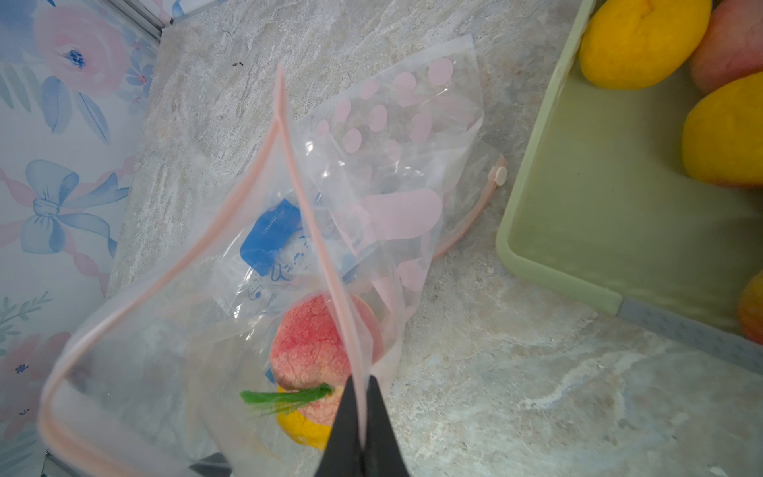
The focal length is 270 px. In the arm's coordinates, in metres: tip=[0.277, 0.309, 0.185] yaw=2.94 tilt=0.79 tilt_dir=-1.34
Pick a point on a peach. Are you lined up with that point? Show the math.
Peach: pixel (308, 355)
Where the gripper would land if lowered straight down: (438, 340)
Offset right in the image ≈ -0.047 m
Offset up in the image ≈ 0.004 m
Image right, in the arm's axes = (cos(yaw), sin(yaw)) = (cos(2.94), sin(2.94)) = (-0.980, 0.200)
Image up, in the arm's axes = (-sin(yaw), cos(yaw)) = (-0.200, -0.980)
Move = offset right × image right + offset up × image up = -0.047 × (-0.980, 0.200) + 0.004 × (-0.200, -0.980) = (0.045, -0.013) m
New position = tip + move = (0.277, 0.309) + (0.045, -0.013) = (0.322, 0.296) m
Distance to move = √(0.045² + (-0.013)²) = 0.047 m
Lined up (within 0.02 m)? 0.047 ≥ 0.02, so no
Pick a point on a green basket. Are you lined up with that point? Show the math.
Green basket: pixel (642, 241)
Where the gripper would land if lowered straight down: (438, 340)
Offset right in the image ≈ 0.158 m
Offset up in the image ≈ 0.075 m
Image right, in the arm's axes = (cos(yaw), sin(yaw)) = (cos(2.94), sin(2.94)) = (-0.980, 0.200)
Image up, in the arm's axes = (-sin(yaw), cos(yaw)) = (-0.200, -0.980)
Move = offset right × image right + offset up × image up = 0.158 × (-0.980, 0.200) + 0.075 × (-0.200, -0.980) = (-0.170, -0.042) m
New position = tip + move = (0.277, 0.309) + (-0.170, -0.042) = (0.107, 0.267) m
Distance to move = √((-0.170)² + (-0.042)²) = 0.175 m
Lined up (within 0.02 m)? 0.175 ≥ 0.02, so no
